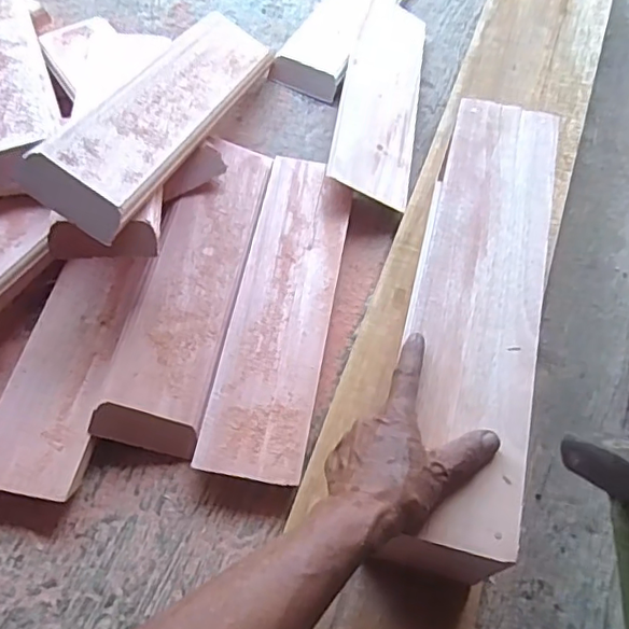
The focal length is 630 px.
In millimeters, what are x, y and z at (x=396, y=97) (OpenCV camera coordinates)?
(116, -305, 883)

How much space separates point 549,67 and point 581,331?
1.362ft

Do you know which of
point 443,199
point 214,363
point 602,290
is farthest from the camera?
point 602,290

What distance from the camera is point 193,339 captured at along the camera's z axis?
69.2 cm

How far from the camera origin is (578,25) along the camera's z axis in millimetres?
961

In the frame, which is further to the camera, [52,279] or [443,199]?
[52,279]

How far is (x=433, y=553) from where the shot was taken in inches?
22.82

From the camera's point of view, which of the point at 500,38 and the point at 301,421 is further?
the point at 500,38

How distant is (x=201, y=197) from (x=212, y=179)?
29mm

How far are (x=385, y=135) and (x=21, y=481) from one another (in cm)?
60.2

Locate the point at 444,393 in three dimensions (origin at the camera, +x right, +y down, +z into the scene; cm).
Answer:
(10.8, 6.6, 52.2)

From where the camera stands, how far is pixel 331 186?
80.7 cm

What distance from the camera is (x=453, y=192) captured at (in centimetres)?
62.7

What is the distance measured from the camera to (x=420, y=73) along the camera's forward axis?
934 millimetres

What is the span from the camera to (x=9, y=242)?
0.720 m

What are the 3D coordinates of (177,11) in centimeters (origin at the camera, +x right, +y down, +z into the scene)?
(-22.5, -49.6, 102.8)

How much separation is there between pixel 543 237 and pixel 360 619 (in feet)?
1.288

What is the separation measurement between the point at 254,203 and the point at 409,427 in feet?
1.371

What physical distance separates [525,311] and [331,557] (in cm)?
29.3

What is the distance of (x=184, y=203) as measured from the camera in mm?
764

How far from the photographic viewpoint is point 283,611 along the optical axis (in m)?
0.344

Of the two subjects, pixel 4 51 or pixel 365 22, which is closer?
pixel 4 51

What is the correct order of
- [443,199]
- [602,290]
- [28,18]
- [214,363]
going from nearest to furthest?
[443,199] < [214,363] < [602,290] < [28,18]
